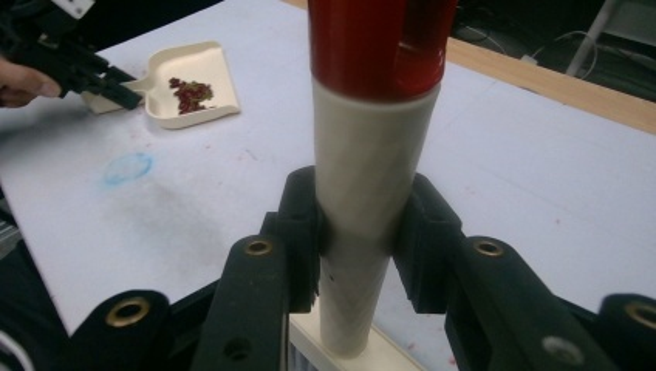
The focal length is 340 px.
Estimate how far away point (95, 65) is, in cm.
40.2
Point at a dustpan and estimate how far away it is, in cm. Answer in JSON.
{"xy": [211, 65], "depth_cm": 47.4}
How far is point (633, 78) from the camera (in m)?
1.491
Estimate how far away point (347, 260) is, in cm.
9.2
